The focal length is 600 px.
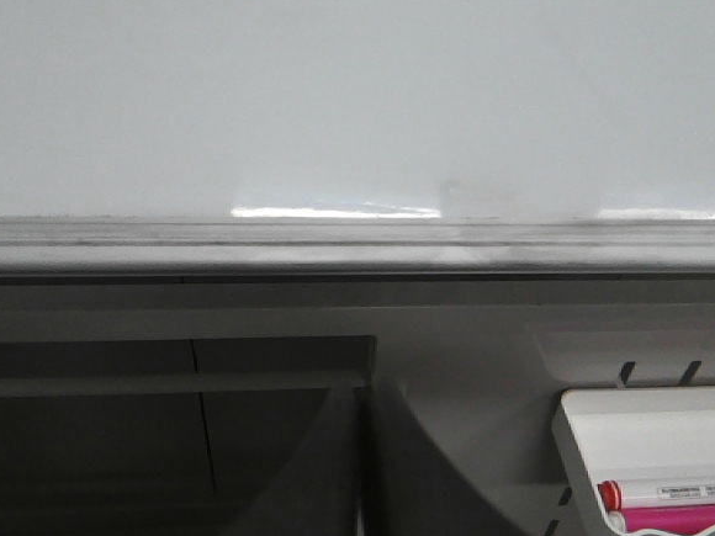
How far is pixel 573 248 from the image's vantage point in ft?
0.783

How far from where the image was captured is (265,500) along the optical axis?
7.5 centimetres

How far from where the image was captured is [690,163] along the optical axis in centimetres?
24.3

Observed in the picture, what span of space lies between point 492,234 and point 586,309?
0.342ft

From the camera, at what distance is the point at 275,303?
0.263 meters

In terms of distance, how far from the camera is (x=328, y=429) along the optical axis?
0.302 feet

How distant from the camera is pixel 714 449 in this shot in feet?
1.136

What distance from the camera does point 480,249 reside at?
9.27 inches

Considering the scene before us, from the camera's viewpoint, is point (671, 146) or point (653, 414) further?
point (653, 414)

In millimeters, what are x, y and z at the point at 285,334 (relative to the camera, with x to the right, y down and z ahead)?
(-35, 33, 298)

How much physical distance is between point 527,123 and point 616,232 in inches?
2.23

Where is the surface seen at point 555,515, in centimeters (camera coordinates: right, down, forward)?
(14.9, 18.7, 45.9)

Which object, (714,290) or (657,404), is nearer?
(714,290)

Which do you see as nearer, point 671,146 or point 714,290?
point 671,146

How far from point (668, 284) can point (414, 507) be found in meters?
0.225

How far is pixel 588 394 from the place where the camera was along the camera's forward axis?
0.362 metres

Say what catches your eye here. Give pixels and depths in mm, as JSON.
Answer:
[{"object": "white tray", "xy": [657, 471], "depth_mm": 338}, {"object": "rail", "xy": [361, 240], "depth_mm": 232}]

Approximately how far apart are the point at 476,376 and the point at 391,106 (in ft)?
0.572
